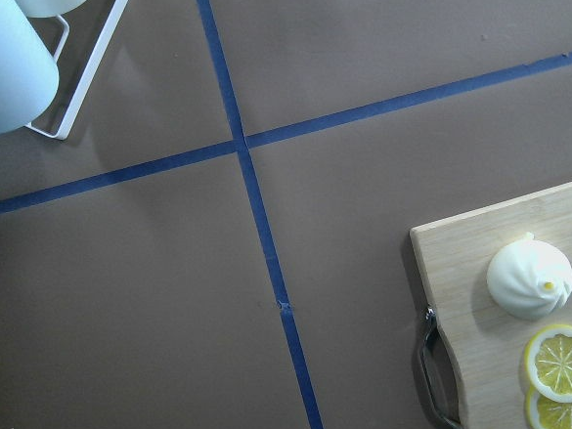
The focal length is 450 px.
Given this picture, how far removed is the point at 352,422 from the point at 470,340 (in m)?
0.116

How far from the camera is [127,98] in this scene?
35.8cm

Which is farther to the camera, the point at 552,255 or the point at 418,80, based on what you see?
the point at 418,80

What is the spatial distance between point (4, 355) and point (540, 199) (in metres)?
0.437

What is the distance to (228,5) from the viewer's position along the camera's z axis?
1.166 feet

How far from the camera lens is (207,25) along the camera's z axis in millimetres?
356

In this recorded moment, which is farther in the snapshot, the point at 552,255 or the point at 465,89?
the point at 465,89

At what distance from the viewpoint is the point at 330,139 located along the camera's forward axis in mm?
359

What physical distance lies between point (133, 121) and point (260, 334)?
196 mm

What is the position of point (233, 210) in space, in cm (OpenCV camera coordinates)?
(-4.2, -0.3, 36.1)

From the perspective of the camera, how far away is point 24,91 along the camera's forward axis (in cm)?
25.7

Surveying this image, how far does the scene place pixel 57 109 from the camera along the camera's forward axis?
357 millimetres

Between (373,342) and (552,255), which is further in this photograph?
(373,342)

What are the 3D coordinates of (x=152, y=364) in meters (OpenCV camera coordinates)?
(-0.107, 0.121, 0.365)

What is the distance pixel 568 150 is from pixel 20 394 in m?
0.480

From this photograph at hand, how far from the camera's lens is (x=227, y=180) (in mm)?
360

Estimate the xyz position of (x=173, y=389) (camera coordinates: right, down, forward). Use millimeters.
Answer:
(-90, 141, 366)

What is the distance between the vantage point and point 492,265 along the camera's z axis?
0.333 metres

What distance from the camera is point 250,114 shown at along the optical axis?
35.8 cm

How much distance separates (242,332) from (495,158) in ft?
0.802

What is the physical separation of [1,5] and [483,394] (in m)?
0.402
